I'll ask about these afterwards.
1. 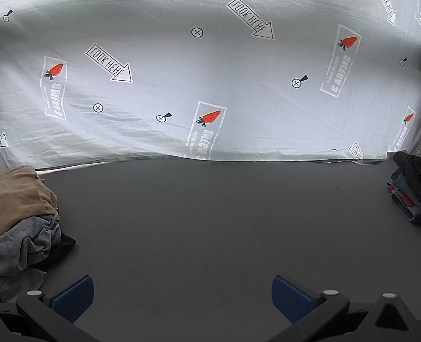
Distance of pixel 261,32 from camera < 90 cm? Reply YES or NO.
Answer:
YES.
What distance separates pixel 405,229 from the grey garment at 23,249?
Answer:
Approximately 94.2 cm.
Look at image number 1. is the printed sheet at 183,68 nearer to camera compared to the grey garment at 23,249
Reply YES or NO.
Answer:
NO.
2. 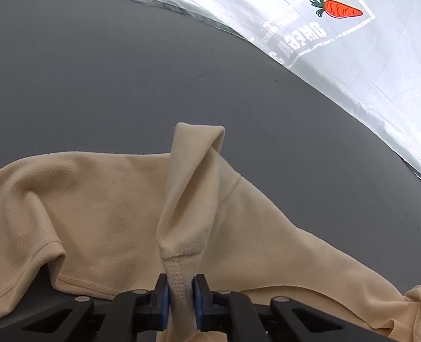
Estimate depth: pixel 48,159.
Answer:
Approximately 18.1 cm.
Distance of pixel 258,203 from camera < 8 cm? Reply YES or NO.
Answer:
NO.
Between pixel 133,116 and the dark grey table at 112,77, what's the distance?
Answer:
Approximately 6.3 cm.
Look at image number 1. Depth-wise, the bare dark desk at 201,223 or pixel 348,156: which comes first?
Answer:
The bare dark desk at 201,223.
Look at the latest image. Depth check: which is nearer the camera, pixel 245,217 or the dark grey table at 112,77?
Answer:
Pixel 245,217.
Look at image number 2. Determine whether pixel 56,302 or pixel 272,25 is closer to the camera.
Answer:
Pixel 56,302.
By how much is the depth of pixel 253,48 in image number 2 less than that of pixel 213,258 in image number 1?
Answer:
9.1 cm.
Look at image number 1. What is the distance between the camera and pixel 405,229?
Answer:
Approximately 62.5 cm.
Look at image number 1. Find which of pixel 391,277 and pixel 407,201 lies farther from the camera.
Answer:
Pixel 407,201.
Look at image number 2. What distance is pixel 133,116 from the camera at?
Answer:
Approximately 25.3 cm.
